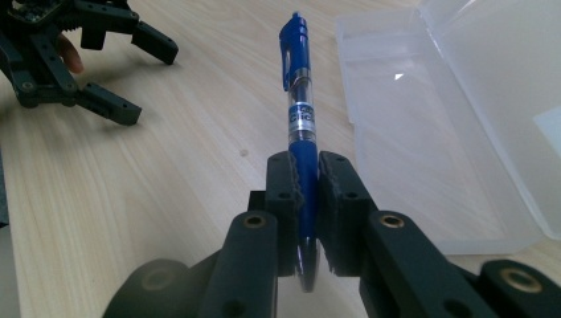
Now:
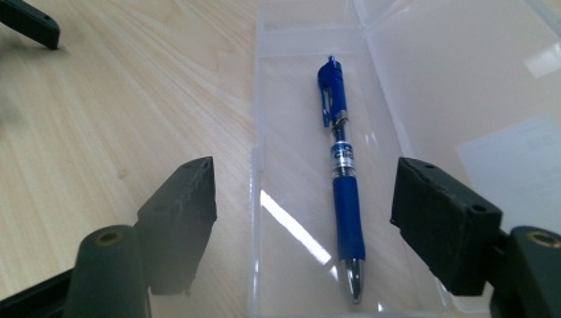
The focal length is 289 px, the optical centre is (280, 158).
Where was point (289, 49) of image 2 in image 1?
[363, 54]
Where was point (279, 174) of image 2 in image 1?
[373, 150]
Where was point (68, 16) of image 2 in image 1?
[174, 39]
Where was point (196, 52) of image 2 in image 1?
hidden
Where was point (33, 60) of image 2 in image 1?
[156, 73]
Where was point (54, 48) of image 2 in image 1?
[171, 63]
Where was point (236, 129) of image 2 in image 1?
[330, 117]
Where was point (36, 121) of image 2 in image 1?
[168, 117]
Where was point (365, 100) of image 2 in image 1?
[438, 91]
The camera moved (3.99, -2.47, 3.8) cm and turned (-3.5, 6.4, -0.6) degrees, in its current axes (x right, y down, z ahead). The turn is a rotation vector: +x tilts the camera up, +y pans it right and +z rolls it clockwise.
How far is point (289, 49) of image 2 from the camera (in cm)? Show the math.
In image 1: (363, 54)
Lens distortion: small
With the camera's turn undone = (363, 54) rotated by (3.5, -6.4, 0.6) degrees = (332, 37)
Parallax in x = 332 - 289 = 43 px
Pixels from centre = 332 - 280 = 52 px
Depth = (focal length × move right - pixels from centre × move ahead) / parallax = (289 × 3.99 - 52 × 3.8) / 43 = (1153.11 - 197.6) / 43 = 955.51 / 43 = 22.2 cm
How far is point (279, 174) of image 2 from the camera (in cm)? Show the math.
In image 1: (373, 150)
Lens distortion: small
With the camera's turn undone = (373, 150) rotated by (3.5, -6.4, 0.6) degrees = (339, 134)
Parallax in x = 339 - 279 = 60 px
Pixels from centre = 339 - 280 = 59 px
Depth = (focal length × move right - pixels from centre × move ahead) / parallax = (289 × 3.99 - 59 × 3.8) / 60 = (1153.11 - 224.2) / 60 = 928.91 / 60 = 15.5 cm
